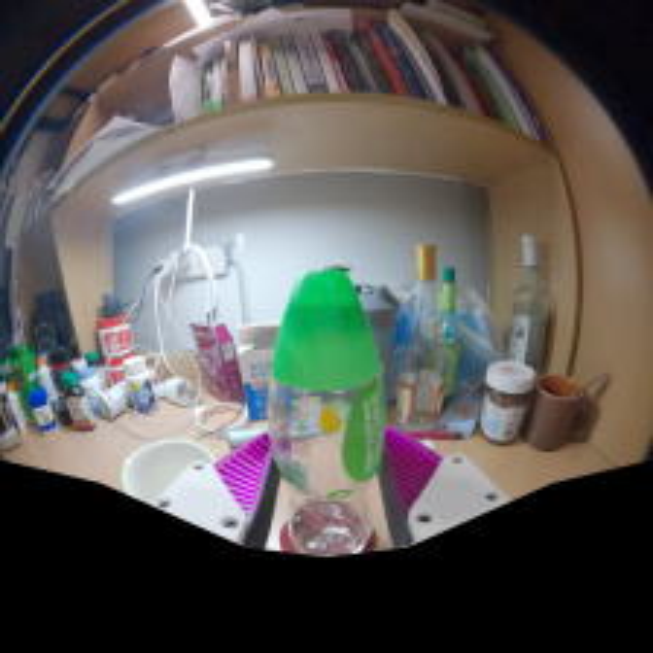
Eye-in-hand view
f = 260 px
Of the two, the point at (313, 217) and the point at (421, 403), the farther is the point at (313, 217).
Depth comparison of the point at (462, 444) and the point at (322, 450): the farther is the point at (462, 444).
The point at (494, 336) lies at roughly 375 millimeters from the camera.
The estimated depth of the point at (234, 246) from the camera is 600 millimeters.
